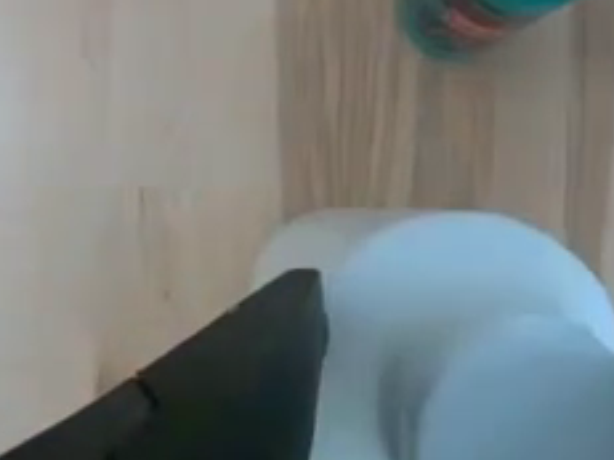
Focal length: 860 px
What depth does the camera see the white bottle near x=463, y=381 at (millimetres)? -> about 89 mm
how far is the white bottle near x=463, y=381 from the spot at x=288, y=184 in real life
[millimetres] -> about 160 mm
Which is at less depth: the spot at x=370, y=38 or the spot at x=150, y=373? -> the spot at x=150, y=373
